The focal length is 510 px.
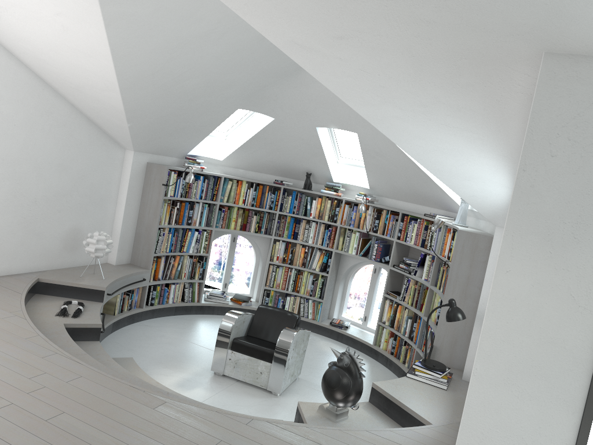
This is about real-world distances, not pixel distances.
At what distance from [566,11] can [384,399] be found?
316cm

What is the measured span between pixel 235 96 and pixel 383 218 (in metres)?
2.68

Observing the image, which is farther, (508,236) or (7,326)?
(7,326)

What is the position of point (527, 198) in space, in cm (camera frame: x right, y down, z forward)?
(115, -4, 257)

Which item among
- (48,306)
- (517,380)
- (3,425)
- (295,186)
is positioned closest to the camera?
(517,380)

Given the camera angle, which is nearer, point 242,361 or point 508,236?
point 508,236

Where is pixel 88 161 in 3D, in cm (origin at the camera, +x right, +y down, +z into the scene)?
(-243, -53, 599)

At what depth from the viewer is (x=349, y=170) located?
763cm

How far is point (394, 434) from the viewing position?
350cm

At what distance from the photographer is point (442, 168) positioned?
4.04 metres

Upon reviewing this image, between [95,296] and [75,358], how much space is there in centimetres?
191

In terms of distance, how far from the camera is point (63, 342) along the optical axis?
4.37 metres

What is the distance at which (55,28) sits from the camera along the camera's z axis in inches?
162

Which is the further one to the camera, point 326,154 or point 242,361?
point 326,154

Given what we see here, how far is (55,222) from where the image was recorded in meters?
5.74

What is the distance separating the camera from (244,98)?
6.01 metres

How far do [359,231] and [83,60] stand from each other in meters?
4.43

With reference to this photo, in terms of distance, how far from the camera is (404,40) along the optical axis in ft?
9.26

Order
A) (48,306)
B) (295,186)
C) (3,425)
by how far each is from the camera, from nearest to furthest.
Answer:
(3,425) → (48,306) → (295,186)

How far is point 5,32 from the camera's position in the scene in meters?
4.51

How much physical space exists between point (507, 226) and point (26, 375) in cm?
309

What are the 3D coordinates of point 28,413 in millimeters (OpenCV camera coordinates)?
(-1528, 1176, 2928)

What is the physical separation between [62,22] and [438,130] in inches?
117
